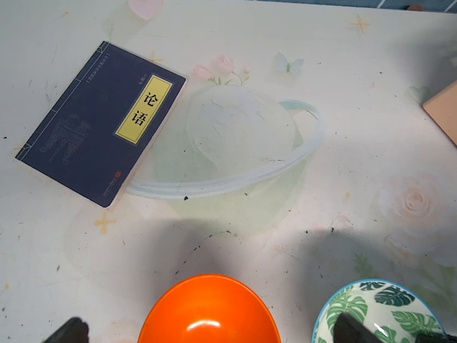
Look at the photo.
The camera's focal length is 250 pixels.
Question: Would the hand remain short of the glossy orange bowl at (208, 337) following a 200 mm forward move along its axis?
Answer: No.

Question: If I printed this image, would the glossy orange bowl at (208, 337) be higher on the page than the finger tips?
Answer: No.

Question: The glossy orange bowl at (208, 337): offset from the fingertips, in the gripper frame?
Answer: Left: 0.2 cm, down: 15.7 cm, forward: 9.0 cm.

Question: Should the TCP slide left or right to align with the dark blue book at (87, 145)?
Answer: Left.

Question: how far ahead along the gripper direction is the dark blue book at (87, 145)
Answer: 21.8 cm.

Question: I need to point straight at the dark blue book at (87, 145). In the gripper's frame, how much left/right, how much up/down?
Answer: Left: 14.5 cm, down: 2.2 cm.

